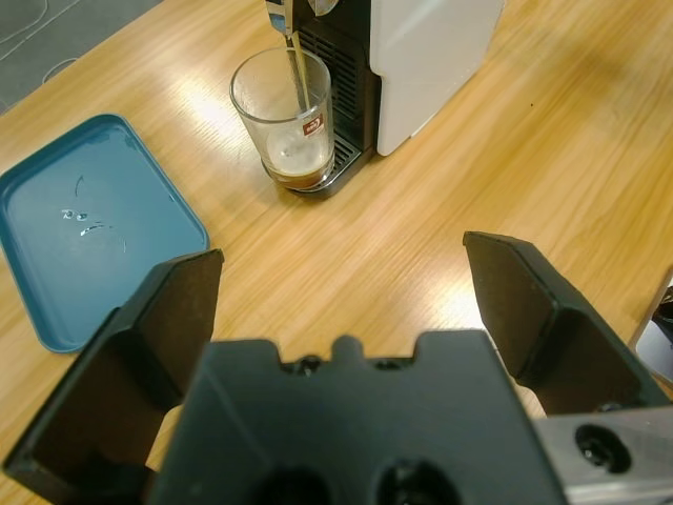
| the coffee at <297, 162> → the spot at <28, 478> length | 25.0 centimetres. |
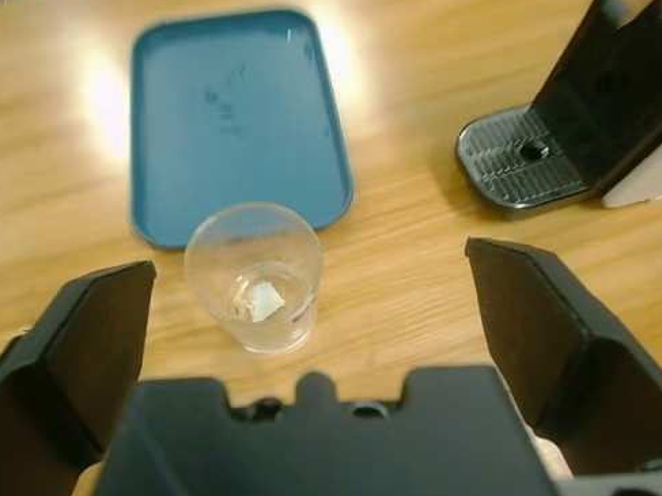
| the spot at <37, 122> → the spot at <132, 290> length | 34.1 centimetres. |
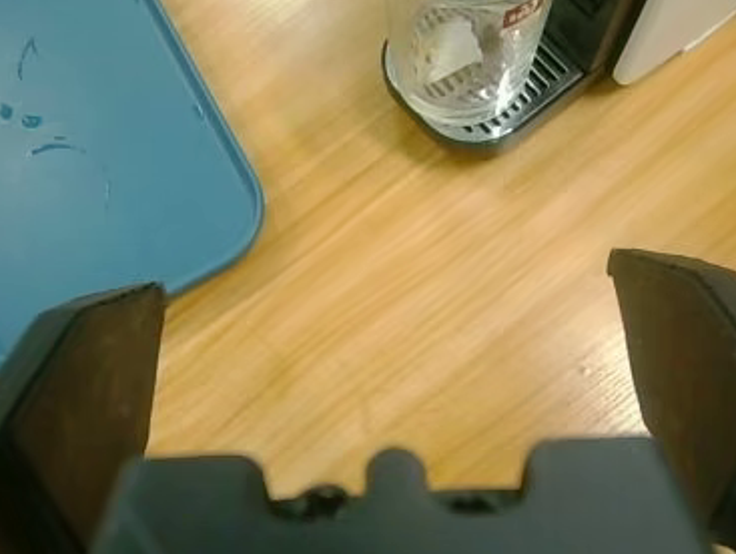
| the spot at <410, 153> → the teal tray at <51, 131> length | 19.5 centimetres. |
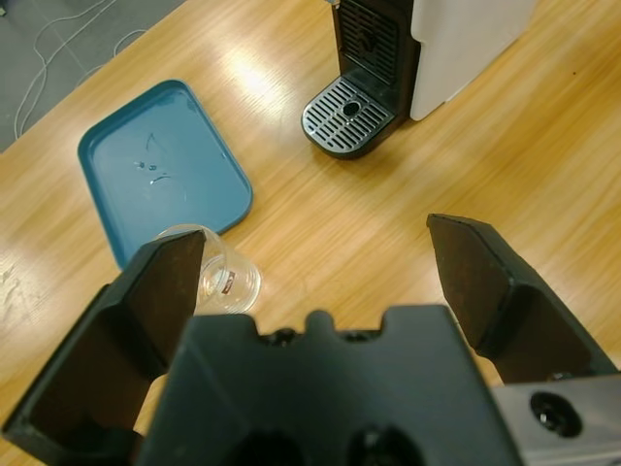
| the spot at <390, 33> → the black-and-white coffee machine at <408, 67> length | 3.1 centimetres. |
